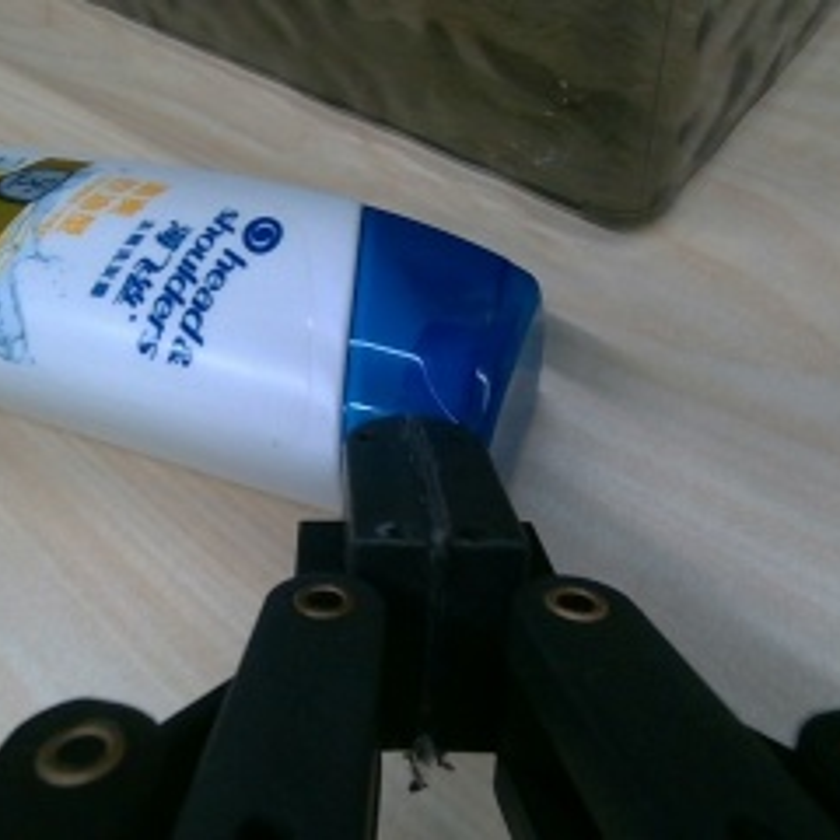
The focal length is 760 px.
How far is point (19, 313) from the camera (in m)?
0.134
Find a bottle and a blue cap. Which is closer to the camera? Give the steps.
Bottle: at (204, 316), depth: about 12.5 cm
Blue cap: at (442, 334), depth: about 9.6 cm
Depths: 9.6 < 12.5
Closer to the camera: blue cap
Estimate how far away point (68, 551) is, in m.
0.149
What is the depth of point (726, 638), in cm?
11.4
